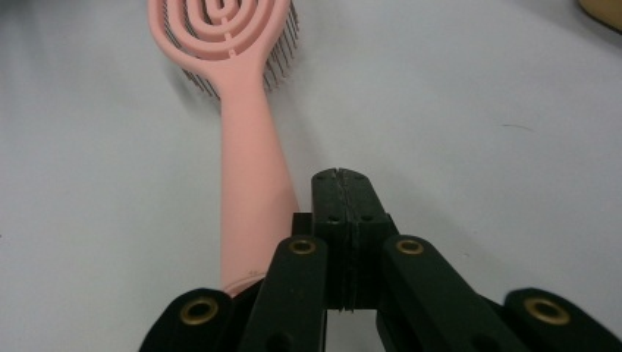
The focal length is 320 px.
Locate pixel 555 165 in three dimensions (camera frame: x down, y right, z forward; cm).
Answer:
(-0.4, 9.7, 12.6)

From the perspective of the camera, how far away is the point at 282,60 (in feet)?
0.553

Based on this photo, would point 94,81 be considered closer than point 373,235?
No

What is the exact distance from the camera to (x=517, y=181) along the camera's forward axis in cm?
12.5

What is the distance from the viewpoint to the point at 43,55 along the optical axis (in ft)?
0.682

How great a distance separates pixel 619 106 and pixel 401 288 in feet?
0.474

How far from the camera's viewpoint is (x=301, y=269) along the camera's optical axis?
0.206 feet

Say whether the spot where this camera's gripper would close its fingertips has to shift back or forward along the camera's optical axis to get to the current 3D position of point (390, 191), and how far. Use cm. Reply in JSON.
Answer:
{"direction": "forward", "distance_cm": 1.8}

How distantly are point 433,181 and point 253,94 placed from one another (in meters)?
0.083

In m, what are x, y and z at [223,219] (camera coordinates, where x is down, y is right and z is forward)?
(0.015, -0.030, 0.110)

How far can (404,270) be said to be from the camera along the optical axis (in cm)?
6.2

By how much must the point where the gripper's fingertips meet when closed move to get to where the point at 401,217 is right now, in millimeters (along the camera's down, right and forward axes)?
(10, 27, 12)

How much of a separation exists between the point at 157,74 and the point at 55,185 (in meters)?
0.079

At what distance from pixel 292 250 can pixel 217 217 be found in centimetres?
7.5

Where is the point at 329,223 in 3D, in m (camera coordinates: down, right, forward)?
(0.011, 0.005, 0.076)

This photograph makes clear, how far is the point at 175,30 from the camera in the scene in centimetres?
15.2

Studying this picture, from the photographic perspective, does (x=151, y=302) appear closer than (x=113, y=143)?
Yes

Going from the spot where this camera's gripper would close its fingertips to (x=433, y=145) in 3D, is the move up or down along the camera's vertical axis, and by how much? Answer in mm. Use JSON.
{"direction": "up", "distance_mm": 19}

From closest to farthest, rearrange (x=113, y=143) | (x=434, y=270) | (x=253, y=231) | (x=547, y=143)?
1. (x=434, y=270)
2. (x=253, y=231)
3. (x=547, y=143)
4. (x=113, y=143)

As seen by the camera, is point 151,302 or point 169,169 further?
point 169,169

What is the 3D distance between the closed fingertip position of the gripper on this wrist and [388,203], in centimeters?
2.8

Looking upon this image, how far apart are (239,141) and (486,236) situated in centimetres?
9.8

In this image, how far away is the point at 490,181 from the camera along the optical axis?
127 mm

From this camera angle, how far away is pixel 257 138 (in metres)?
0.121

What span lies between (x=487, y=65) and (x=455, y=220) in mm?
85

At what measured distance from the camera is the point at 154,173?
151 mm

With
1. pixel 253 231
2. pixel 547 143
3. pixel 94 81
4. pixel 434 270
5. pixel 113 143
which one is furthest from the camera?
pixel 94 81
